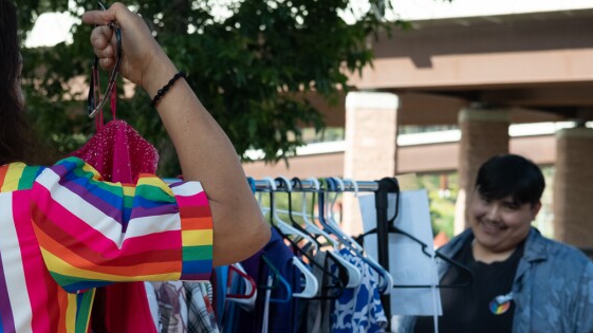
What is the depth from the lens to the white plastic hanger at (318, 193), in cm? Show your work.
Edge pixels: (303, 180), (350, 287)
Real size across the view ~ 35.5 cm
Apparent size = sqrt((350 - 303)**2 + (287 - 180)**2) = 117 px
Focal length ~ 1020 px
Depth = focal length * real size / apparent size = 1020 * 35.5 / 117 = 309.5 cm
